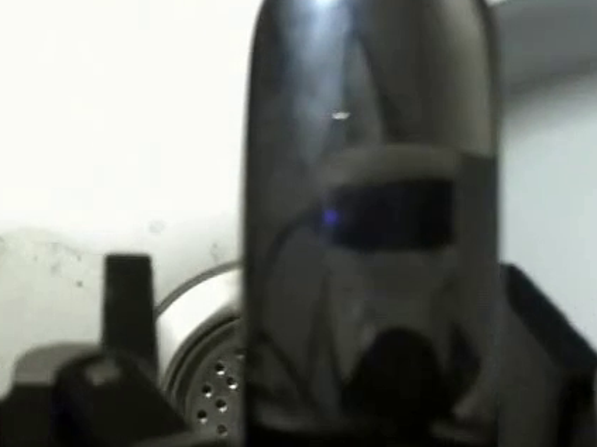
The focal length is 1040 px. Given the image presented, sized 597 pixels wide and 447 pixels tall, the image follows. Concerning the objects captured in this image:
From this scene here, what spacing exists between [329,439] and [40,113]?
0.898 feet

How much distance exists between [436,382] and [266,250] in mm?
30

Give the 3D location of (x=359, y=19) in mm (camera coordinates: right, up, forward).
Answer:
(8, 30, 154)

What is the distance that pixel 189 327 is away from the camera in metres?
0.383

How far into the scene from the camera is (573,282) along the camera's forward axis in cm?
38.6

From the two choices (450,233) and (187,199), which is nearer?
(450,233)

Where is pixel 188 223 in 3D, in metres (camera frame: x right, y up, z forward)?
(-0.041, 0.000, 0.386)

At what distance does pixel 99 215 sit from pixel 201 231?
0.039m

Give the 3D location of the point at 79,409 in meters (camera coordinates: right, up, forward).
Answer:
(-0.025, -0.021, 0.115)

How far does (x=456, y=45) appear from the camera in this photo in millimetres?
156

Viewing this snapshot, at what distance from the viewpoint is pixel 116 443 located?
0.106 m

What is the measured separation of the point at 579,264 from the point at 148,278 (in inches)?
10.25

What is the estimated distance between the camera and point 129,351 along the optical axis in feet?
0.433

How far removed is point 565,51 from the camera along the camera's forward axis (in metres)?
0.376

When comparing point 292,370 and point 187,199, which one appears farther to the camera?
point 187,199

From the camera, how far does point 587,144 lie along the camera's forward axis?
1.274ft

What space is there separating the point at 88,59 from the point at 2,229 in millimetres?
73

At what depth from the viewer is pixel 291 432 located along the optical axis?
0.147 meters

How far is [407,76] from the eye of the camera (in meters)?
0.151

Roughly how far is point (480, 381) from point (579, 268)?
0.806 ft

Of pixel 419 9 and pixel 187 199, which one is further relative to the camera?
pixel 187 199
